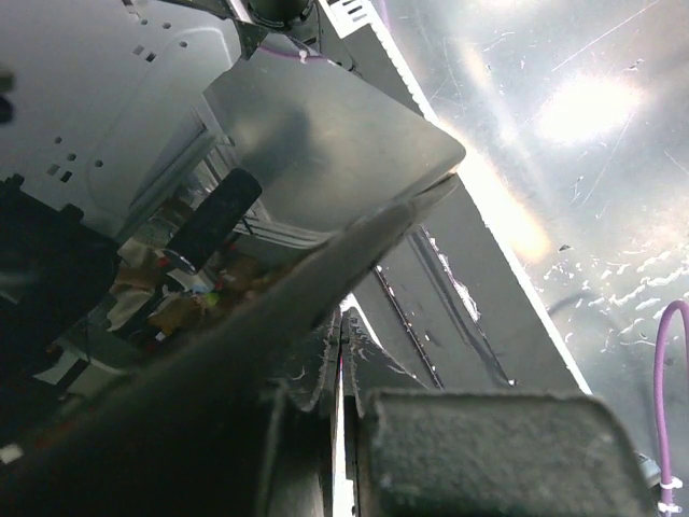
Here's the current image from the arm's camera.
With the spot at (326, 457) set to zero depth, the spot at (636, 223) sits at 37.3 cm.
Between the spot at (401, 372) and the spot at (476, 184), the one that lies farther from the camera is the spot at (476, 184).
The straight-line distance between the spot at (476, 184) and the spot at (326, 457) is 41.1 cm.
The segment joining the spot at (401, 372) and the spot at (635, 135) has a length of 48.0 cm.
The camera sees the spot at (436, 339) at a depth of 42.1 cm.
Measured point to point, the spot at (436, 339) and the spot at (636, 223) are 24.1 cm apart.
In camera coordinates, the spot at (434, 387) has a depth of 42.1 cm.
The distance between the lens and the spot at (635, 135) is 43.6 cm.
